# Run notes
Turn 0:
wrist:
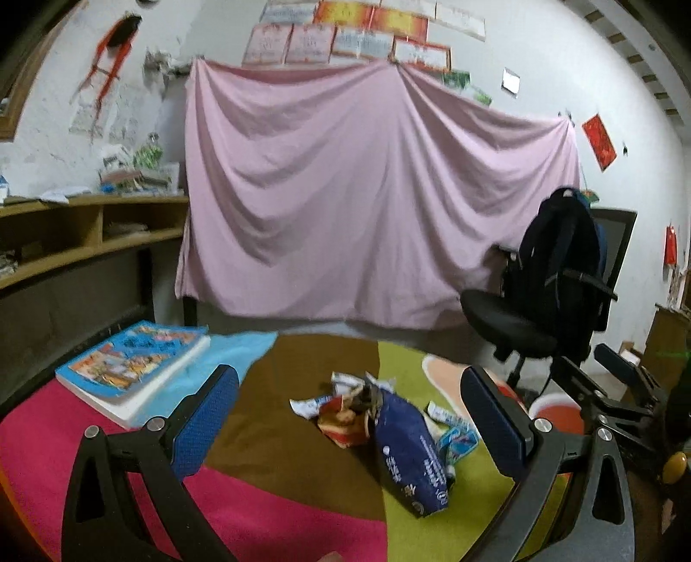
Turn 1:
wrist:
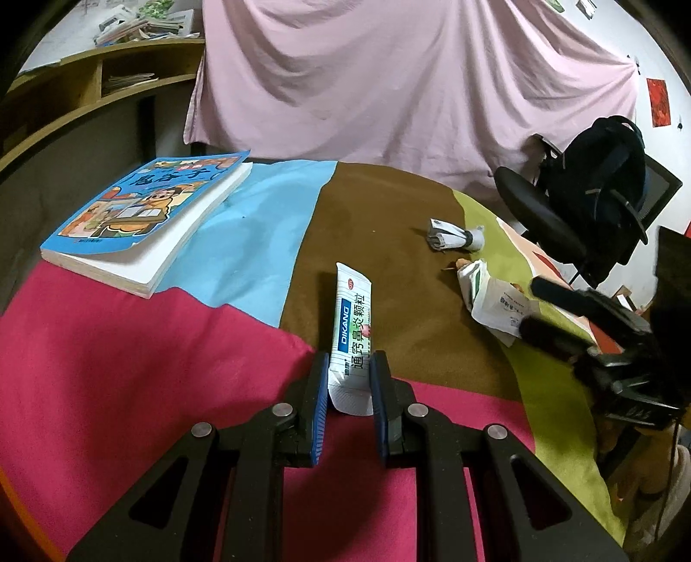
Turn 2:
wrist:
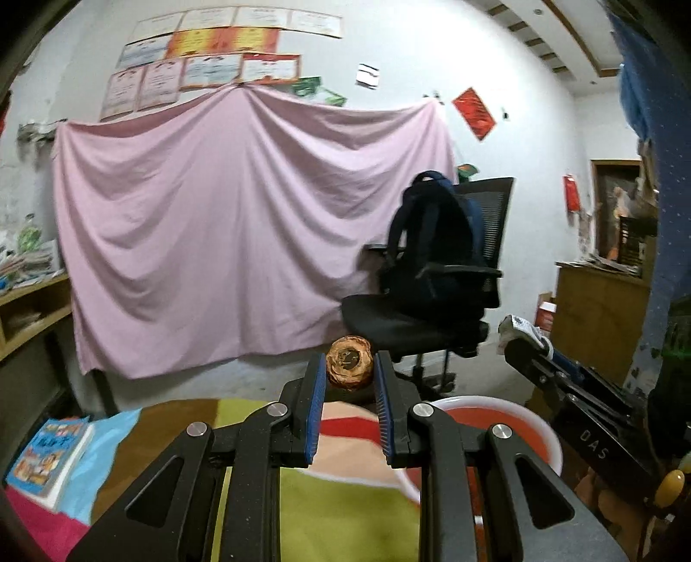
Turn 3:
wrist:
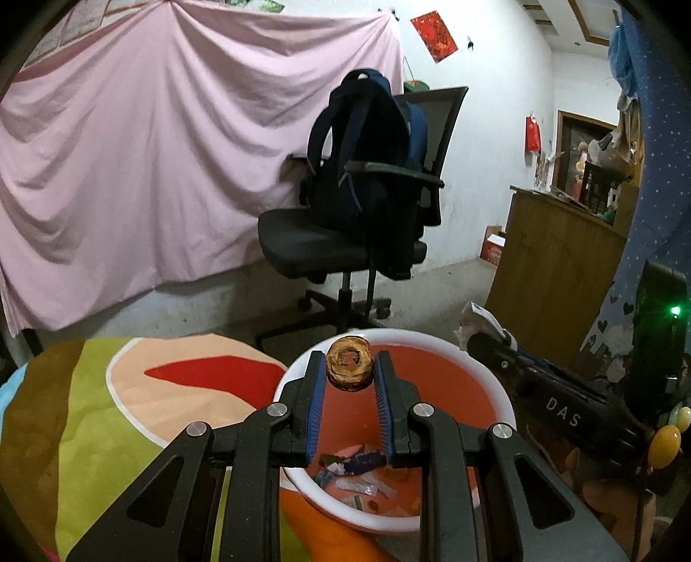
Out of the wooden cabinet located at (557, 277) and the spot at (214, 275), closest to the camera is the wooden cabinet located at (557, 277).
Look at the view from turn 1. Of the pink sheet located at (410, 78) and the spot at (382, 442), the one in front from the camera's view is the spot at (382, 442).
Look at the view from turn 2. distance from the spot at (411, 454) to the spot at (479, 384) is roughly 58in
